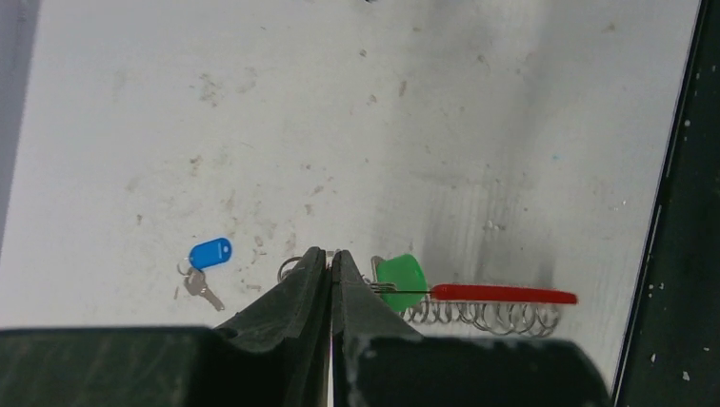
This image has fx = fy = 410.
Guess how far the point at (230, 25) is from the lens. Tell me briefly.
The estimated depth of the point at (230, 25) from the camera is 14.6 in.
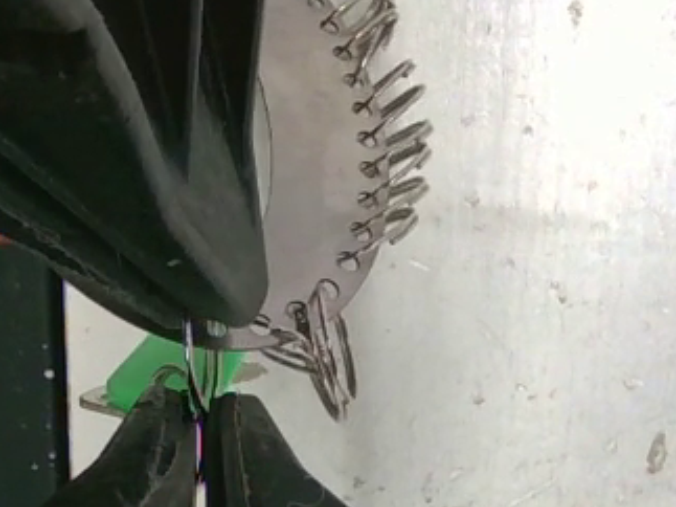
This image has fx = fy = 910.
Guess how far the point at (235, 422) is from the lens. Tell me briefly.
The estimated depth of the point at (235, 422) from the camera is 4.7 in.
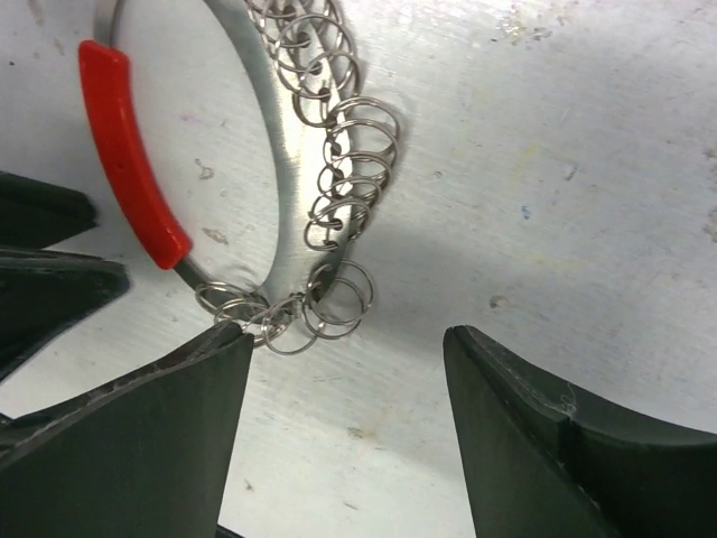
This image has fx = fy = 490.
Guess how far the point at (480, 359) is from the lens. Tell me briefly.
The estimated depth of the point at (480, 359) from the camera is 4.2 in.
